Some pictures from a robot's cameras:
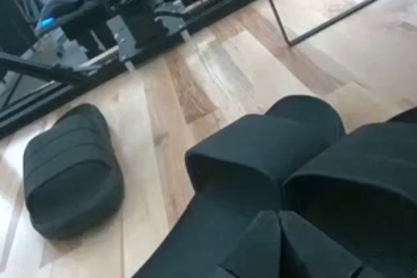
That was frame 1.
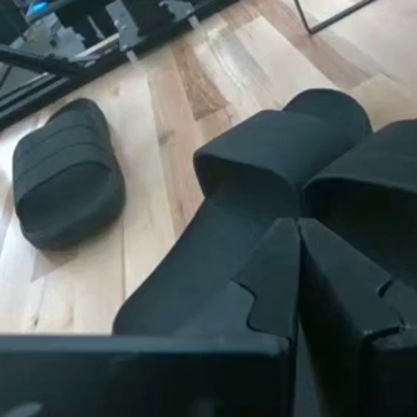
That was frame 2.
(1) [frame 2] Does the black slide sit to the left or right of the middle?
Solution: left
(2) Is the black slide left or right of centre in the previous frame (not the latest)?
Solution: left
